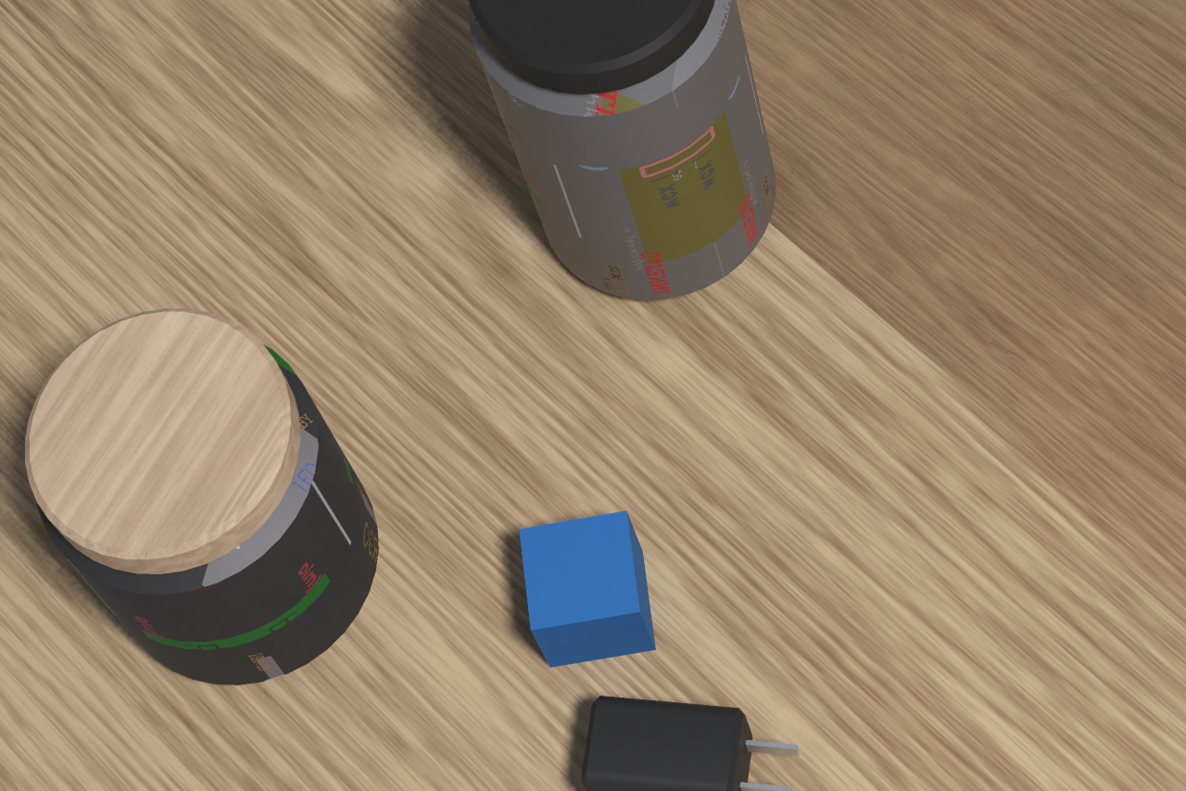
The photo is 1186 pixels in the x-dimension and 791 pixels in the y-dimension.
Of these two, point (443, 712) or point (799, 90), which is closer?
point (443, 712)

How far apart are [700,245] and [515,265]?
0.073 meters

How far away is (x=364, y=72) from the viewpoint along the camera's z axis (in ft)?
3.367

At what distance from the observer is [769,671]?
916mm

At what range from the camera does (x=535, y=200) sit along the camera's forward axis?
94.9 centimetres

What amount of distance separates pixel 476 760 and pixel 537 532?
0.234 ft

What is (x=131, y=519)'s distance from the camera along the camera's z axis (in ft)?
2.806

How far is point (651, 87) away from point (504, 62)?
4.2cm

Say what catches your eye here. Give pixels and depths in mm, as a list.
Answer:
- cube [586, 589]: 901 mm

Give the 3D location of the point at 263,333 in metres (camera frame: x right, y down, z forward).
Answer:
(-0.106, -0.020, 0.991)

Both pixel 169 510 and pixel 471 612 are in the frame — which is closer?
pixel 169 510

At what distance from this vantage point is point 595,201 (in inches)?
35.85

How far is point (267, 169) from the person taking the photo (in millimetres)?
1017

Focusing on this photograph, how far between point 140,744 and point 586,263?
0.658ft

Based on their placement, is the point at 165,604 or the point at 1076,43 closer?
the point at 165,604

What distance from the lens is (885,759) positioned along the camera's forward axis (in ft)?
2.949

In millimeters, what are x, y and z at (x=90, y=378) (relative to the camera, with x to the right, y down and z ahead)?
(-142, -5, 876)

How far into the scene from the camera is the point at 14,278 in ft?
3.331
